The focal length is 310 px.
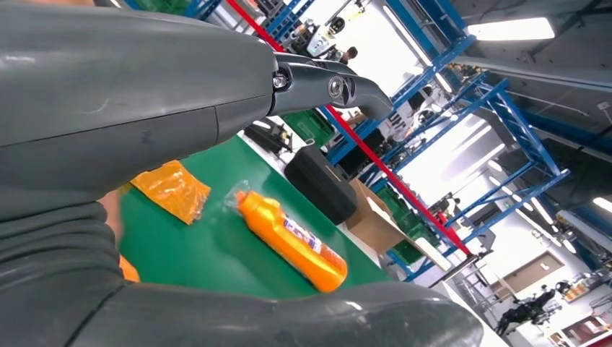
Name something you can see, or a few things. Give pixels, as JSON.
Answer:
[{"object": "far-middle bottle", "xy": [292, 243]}]

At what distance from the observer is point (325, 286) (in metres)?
0.640
